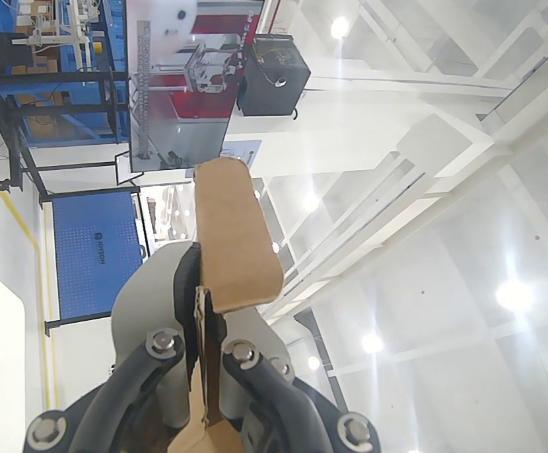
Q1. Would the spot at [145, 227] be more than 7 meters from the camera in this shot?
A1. No

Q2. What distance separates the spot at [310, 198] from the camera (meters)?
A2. 5.692 meters

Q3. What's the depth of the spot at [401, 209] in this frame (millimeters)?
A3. 4628 millimeters

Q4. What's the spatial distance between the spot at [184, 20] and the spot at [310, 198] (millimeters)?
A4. 3975 millimeters

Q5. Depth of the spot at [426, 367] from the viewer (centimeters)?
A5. 445.9 centimeters

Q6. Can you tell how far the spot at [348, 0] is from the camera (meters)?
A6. 4.668 meters

